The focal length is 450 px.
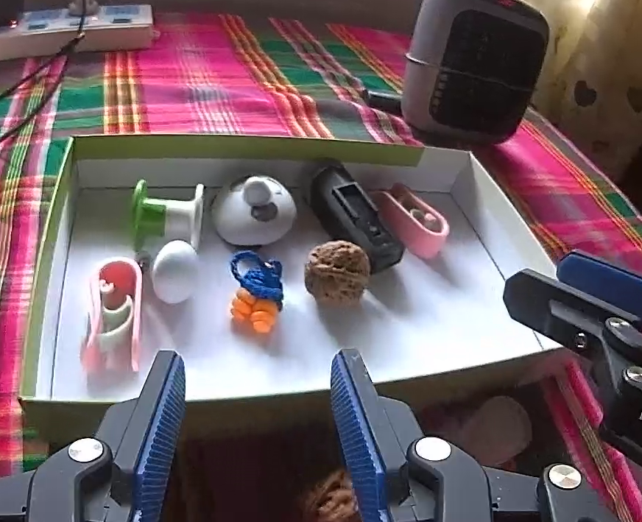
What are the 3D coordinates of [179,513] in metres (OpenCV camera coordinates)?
(-0.045, 0.087, 0.132)

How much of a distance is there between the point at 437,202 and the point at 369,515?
0.794 ft

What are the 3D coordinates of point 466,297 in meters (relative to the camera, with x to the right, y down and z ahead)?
(0.079, 0.020, 0.237)

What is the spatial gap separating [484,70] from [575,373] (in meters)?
0.229

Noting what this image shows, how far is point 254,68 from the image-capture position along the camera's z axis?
0.381 meters

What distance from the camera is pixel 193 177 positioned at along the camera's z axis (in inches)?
9.32

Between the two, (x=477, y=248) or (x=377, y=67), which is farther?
(x=377, y=67)

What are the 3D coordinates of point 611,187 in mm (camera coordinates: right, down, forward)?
(320, -75, 418)

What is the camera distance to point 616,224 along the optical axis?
1.187 feet

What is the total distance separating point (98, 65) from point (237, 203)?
231 mm

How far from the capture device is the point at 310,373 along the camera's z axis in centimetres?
18.3

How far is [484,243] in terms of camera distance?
0.273 metres

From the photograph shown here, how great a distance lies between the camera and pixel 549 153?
1.382 feet

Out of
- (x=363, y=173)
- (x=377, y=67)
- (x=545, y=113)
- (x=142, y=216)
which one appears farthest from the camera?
(x=545, y=113)

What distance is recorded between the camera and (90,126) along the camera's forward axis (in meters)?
0.261

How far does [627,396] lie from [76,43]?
1.389 ft

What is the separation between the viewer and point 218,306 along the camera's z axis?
0.193 meters

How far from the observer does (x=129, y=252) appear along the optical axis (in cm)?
20.1

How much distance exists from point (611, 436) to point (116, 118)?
311 mm

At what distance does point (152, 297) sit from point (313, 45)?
0.380m

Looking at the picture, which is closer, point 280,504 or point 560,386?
point 280,504

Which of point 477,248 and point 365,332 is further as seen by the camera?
point 477,248

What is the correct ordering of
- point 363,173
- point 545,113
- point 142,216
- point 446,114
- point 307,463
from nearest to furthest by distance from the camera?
point 307,463 < point 142,216 < point 363,173 < point 446,114 < point 545,113
